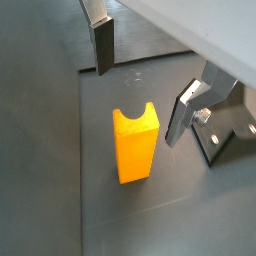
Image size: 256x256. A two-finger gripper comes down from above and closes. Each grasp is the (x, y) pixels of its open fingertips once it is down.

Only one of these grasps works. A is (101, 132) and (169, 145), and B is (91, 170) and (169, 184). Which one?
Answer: A

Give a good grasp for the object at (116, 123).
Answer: [[108, 146], [159, 132]]

